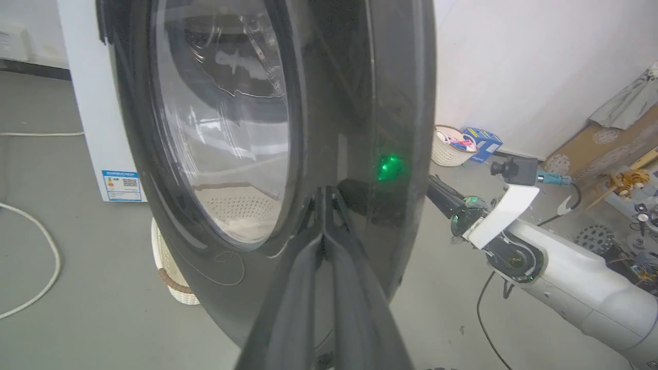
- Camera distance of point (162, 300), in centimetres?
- 47 cm or so.
